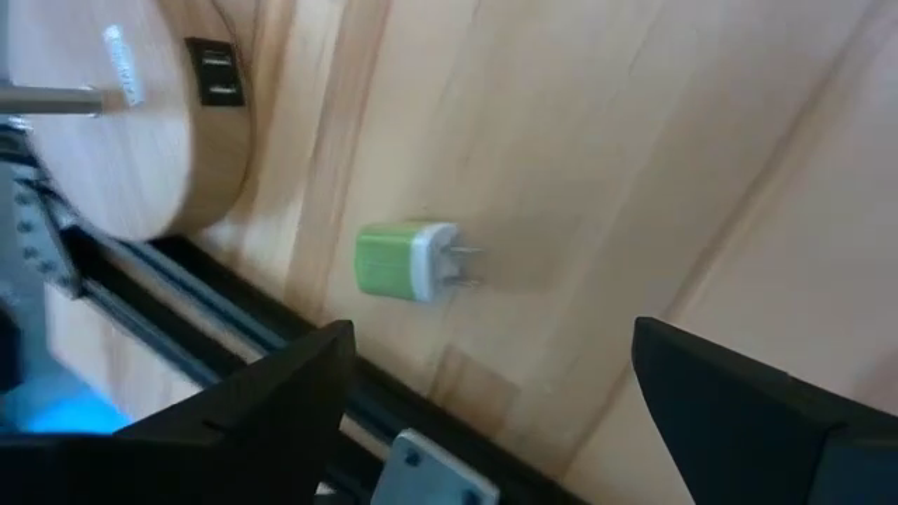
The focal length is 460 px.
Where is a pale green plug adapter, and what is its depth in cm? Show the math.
Location: (410, 253)
Endpoints: (355, 261), (462, 261)
Apparent size = 462 - 355 = 107 px
Physical size ≈ 4.2 cm
Distance = focal length · physical size / apparent size = 460 · 4.2 / 107 = 18.1 cm
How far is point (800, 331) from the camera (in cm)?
14.3
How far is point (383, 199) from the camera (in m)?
0.197
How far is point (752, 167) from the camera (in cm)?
13.7
